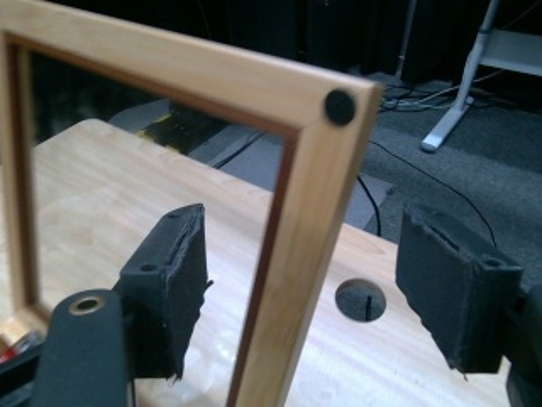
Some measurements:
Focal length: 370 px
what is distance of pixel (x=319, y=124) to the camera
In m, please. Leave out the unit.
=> 0.114
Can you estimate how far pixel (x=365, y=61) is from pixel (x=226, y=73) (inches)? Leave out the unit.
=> 83.5
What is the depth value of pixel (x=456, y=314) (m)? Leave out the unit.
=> 0.074
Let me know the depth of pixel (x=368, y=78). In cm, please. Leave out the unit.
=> 204.5
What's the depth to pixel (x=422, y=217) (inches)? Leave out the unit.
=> 3.5
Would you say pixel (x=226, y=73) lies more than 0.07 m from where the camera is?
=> yes
